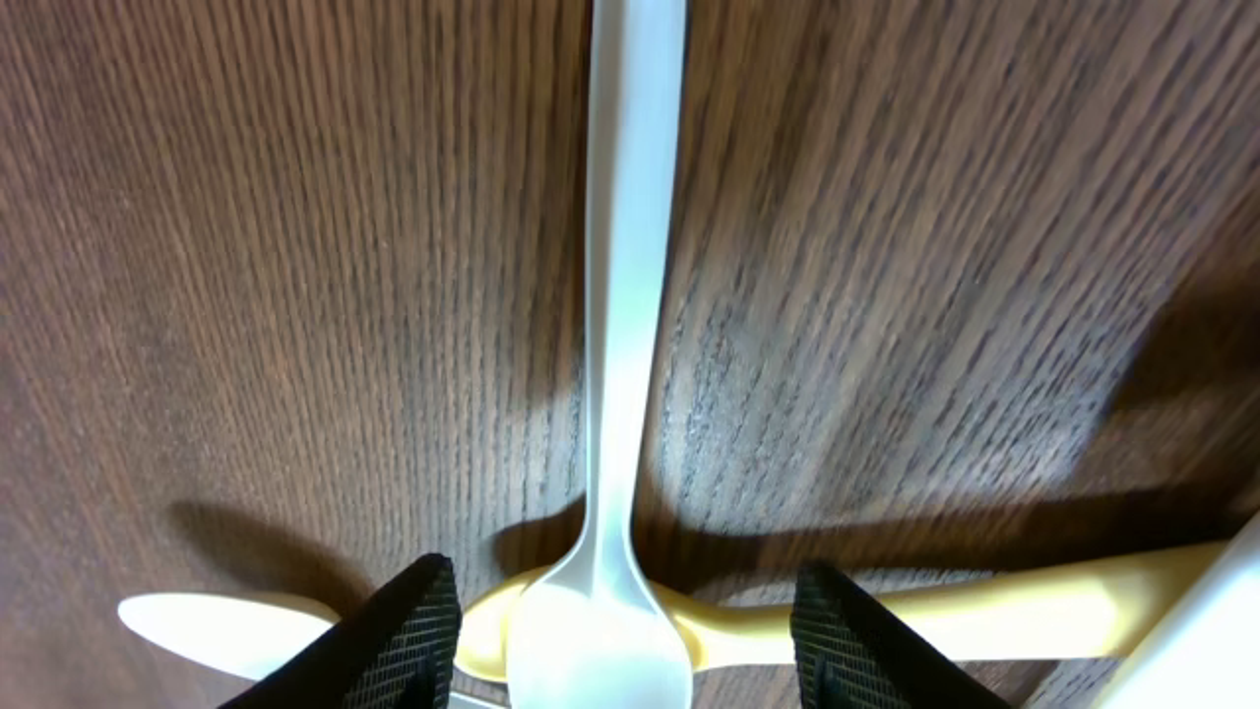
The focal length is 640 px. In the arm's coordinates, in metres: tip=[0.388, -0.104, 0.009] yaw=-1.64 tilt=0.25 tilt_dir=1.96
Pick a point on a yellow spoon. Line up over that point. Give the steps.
Yellow spoon: pixel (1083, 609)
Spot straight below the gripper: (643, 517)
Offset right in the image ≈ 0.064 m
Offset up in the image ≈ 0.001 m
Image right, in the arm's axes = (cos(yaw), sin(yaw)) = (cos(-1.64), sin(-1.64)) = (-0.069, -0.998)
Image up, in the arm's axes = (-sin(yaw), cos(yaw)) = (0.998, -0.069)
Move = offset right × image right + offset up × image up = 0.064 × (-0.069, -0.998) + 0.001 × (0.998, -0.069) = (-0.003, -0.064) m
Target = tip + move = (0.388, -0.104) + (-0.003, -0.064) = (0.385, -0.168) m
Distance to move = √((-0.003)² + (-0.064)²) = 0.064 m
Already lined up (within 0.02 m)? 0.064 ≥ 0.02, so no
